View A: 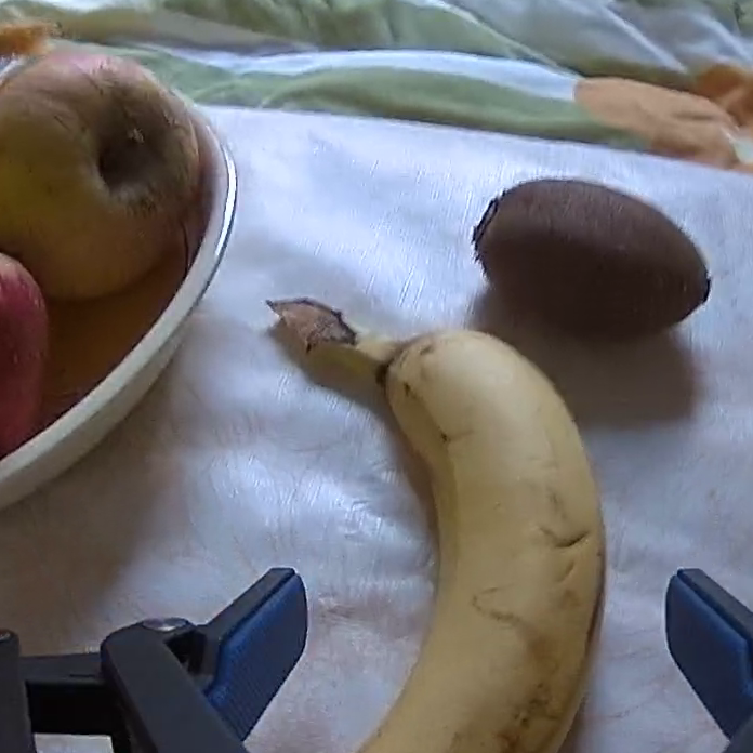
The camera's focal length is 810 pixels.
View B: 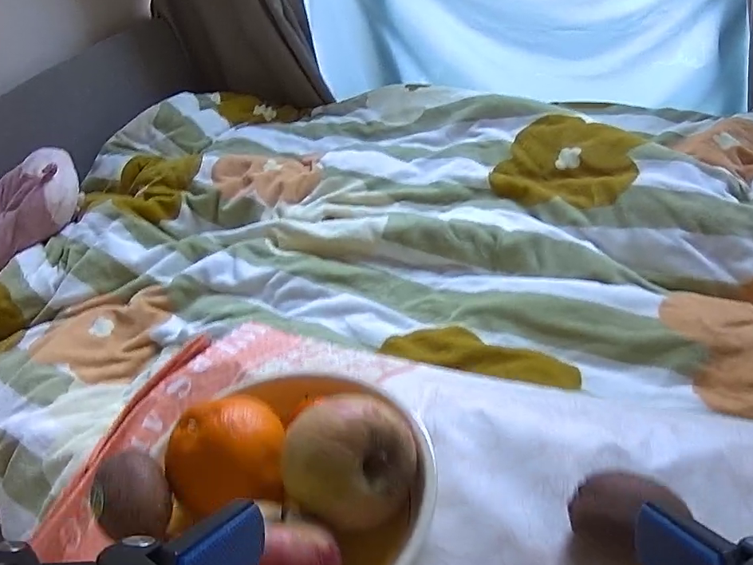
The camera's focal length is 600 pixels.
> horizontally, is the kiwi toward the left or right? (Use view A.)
Right
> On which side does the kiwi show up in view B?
Left
